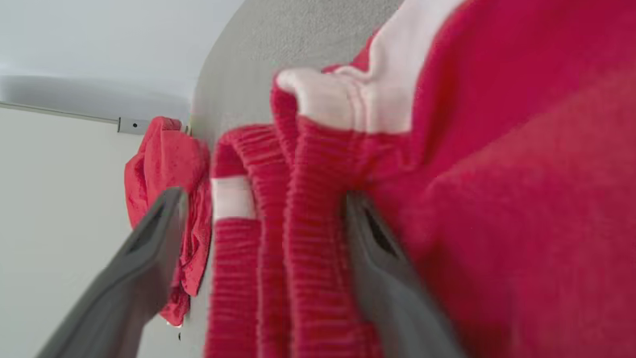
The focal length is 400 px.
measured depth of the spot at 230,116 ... 35.6 cm
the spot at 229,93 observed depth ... 37.7 cm
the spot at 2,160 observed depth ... 71.0 cm
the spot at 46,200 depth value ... 70.4 cm
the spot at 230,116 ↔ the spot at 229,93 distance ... 3.4 cm
